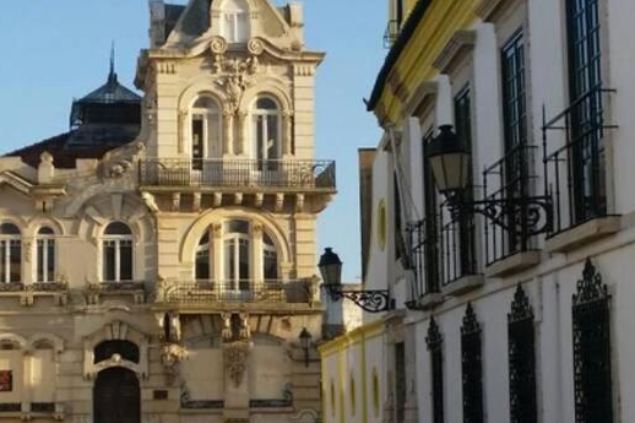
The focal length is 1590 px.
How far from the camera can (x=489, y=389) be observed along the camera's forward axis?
17.8 m

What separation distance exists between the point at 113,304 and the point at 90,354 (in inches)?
61.9

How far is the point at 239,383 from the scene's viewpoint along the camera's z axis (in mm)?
44954

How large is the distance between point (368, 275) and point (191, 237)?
55.0ft

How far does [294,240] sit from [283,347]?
3102 millimetres

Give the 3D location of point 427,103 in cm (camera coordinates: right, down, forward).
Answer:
(148, -146, 2150)

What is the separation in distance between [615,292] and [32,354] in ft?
112

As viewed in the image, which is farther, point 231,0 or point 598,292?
point 231,0

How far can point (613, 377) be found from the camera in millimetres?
12910

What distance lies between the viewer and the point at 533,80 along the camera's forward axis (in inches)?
607

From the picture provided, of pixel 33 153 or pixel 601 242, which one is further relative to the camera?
pixel 33 153

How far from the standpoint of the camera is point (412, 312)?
23.4 metres

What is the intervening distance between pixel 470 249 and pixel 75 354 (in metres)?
28.0

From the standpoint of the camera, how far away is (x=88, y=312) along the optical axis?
1778 inches

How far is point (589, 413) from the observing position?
13.6 metres

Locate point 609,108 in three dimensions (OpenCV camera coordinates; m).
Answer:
(2.37, -0.83, 12.89)

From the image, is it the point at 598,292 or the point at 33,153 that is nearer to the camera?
the point at 598,292

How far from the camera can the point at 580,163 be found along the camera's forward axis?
13915mm

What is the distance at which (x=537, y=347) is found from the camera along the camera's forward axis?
1543cm

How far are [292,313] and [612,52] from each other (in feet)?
108

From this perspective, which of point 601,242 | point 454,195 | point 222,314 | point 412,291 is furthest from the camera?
point 222,314

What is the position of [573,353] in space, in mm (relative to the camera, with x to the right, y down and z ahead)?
(2298, 1279, 14240)

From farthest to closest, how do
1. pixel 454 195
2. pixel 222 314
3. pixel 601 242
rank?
pixel 222 314 → pixel 454 195 → pixel 601 242
